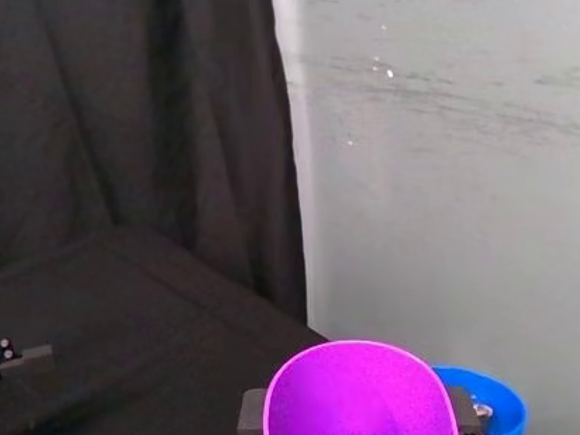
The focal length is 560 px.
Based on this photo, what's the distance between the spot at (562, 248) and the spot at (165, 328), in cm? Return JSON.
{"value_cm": 45.6}
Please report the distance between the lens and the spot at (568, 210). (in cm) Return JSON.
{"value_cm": 60.4}
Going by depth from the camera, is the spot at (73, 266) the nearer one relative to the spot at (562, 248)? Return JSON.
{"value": false}
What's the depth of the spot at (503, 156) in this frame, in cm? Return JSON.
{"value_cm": 64.4}
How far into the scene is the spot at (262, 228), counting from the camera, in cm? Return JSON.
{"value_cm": 93.3}
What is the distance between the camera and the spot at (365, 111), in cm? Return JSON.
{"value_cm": 79.6}
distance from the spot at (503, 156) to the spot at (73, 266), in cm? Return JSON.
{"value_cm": 56.1}
